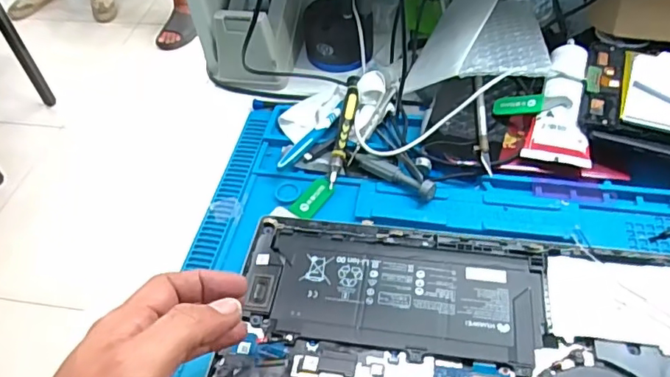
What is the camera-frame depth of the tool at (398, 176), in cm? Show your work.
Opposite edges: (355, 155), (434, 194)
True span parallel to the image plane ≈ 8.0 cm
Span in pixels = sqrt((434 - 355)^2 + (194 - 155)^2) = 88 px
Focal length ≈ 530 px
Depth = focal length * true span / span in pixels = 530 * 8.0 / 88 = 48.2 cm
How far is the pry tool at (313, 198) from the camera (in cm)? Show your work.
Opposite edges: (328, 180), (294, 215)
True span parallel to the image plane ≈ 4.5 cm
Span in pixels = sqrt((328 - 294)^2 + (215 - 180)^2) = 49 px
Depth = focal length * true span / span in pixels = 530 * 4.5 / 49 = 48.7 cm
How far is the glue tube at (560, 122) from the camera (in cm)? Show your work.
Opposite edges: (573, 41), (551, 162)
True span parallel to the image plane ≈ 11.9 cm
Span in pixels = sqrt((573 - 551)^2 + (162 - 41)^2) = 123 px
Depth = focal length * true span / span in pixels = 530 * 11.9 / 123 = 51.3 cm
